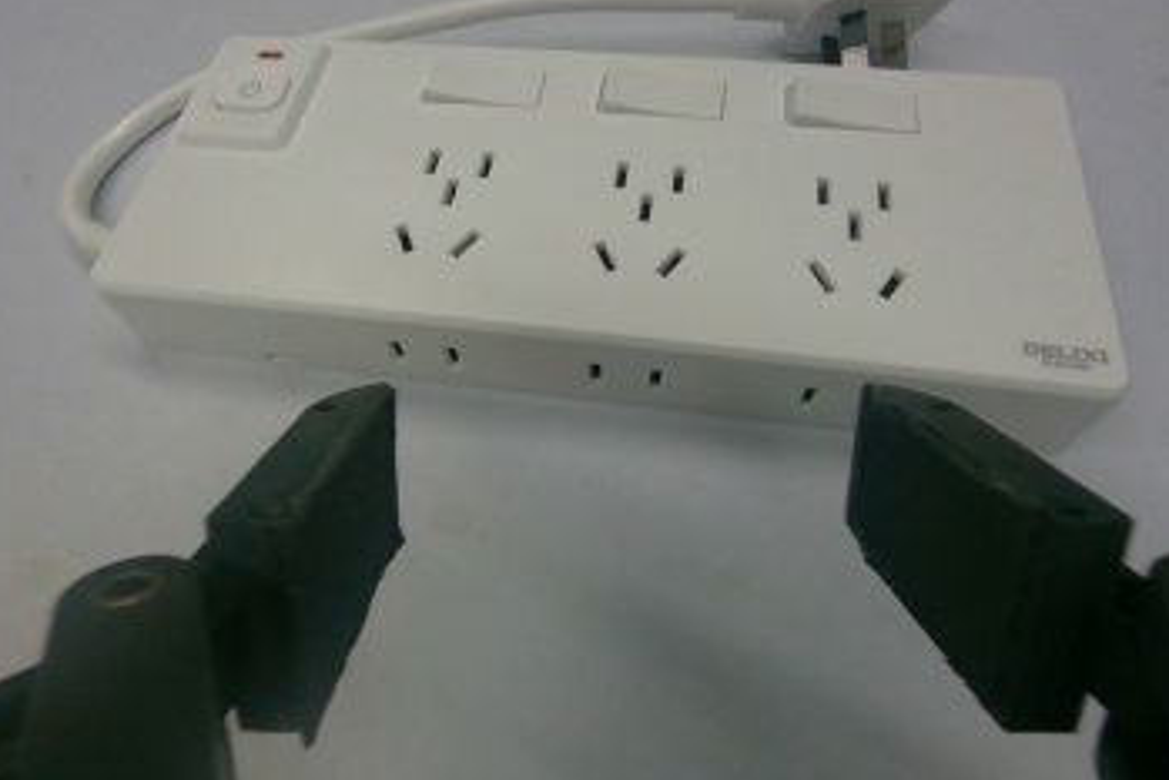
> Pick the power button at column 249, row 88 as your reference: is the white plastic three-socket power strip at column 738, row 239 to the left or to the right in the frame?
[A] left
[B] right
B
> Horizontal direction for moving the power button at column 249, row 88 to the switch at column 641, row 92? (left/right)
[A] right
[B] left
A
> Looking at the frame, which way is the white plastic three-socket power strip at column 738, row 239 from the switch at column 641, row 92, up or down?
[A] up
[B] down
B
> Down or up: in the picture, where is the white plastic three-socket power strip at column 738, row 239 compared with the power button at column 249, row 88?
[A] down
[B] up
A
